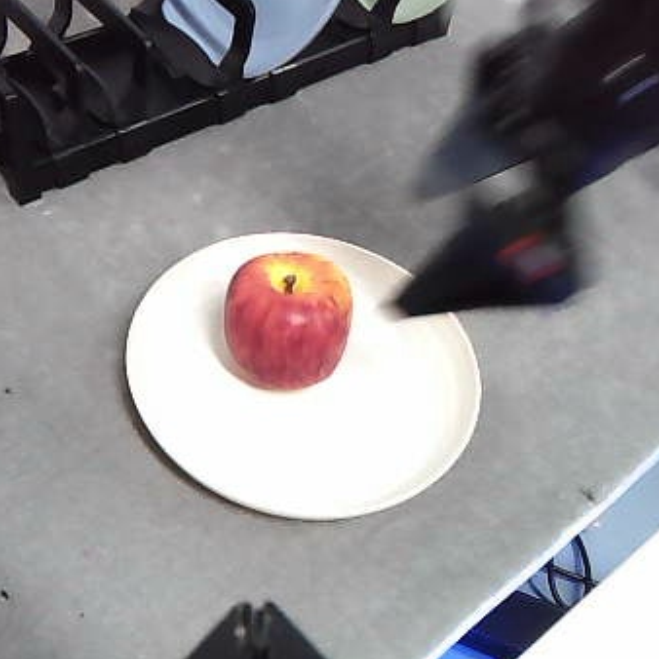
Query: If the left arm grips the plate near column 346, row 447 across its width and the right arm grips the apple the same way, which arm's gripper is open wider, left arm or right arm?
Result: left arm
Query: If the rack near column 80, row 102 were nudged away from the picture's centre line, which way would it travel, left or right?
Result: left
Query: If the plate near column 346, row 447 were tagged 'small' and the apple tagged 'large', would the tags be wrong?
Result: yes
